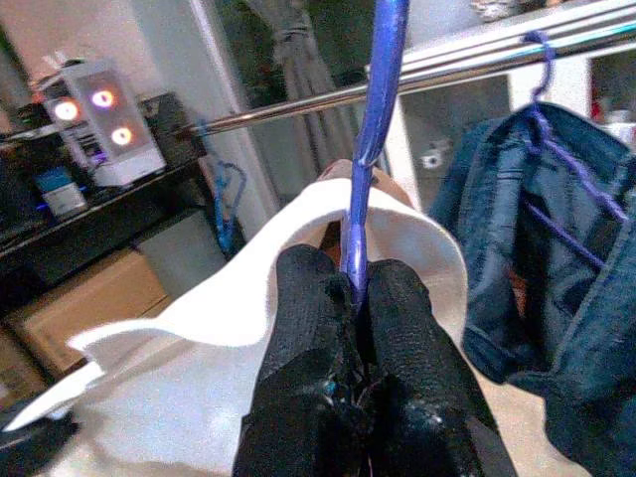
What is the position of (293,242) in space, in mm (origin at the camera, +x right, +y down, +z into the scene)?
(-6, 3, 107)

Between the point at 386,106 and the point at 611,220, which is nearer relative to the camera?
the point at 386,106

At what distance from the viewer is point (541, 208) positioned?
406 millimetres

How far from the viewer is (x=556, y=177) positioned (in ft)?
1.23

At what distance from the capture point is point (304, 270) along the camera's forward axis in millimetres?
85

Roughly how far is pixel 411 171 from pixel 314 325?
0.95m

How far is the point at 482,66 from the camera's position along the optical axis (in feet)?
1.21

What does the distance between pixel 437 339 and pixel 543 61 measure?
0.36 metres

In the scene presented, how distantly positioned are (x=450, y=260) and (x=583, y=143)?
0.32 meters

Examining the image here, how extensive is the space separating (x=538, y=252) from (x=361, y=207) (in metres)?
0.42

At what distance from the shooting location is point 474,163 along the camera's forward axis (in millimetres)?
402

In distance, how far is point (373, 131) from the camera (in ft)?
0.27

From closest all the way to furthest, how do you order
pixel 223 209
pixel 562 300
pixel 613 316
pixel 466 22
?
pixel 613 316, pixel 562 300, pixel 223 209, pixel 466 22

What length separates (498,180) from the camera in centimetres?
40.3

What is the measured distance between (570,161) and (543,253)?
0.12 m

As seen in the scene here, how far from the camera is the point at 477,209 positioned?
0.41 m

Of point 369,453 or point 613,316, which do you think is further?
point 613,316

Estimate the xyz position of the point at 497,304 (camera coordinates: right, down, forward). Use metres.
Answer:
(0.188, 0.073, 0.410)

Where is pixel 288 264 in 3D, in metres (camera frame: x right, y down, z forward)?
(-0.006, 0.007, 0.089)

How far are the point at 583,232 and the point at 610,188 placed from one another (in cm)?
5.4

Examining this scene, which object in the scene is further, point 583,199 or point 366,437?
point 583,199

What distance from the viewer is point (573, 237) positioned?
1.246 ft

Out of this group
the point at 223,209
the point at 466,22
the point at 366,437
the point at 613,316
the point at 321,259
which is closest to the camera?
the point at 366,437
